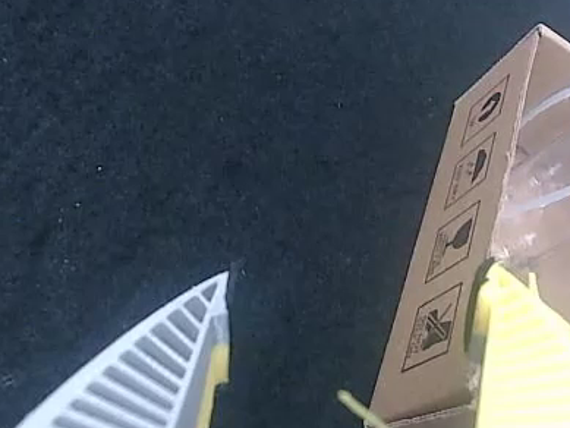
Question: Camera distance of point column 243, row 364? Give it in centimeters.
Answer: The camera is 19.4cm from point column 243, row 364.

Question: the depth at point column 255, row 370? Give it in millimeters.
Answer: Estimated at 195mm.

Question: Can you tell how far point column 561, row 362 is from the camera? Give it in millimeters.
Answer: About 103mm.

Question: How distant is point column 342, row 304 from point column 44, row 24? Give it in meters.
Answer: About 0.130m apart.

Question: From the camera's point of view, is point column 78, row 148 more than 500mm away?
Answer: no

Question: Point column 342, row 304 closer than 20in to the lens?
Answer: yes

